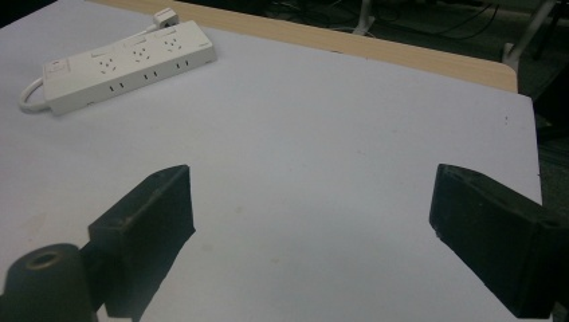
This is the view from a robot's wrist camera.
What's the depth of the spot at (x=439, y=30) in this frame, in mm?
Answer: Roughly 1632mm.
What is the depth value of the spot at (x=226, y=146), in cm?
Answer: 31.3cm or so.
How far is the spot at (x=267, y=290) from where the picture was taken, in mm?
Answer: The spot at (x=267, y=290) sits about 223mm away.
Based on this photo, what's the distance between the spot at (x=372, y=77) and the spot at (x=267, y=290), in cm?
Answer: About 28.5cm, straight-line.
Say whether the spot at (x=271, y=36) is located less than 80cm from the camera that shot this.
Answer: Yep
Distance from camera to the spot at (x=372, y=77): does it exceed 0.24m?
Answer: Yep
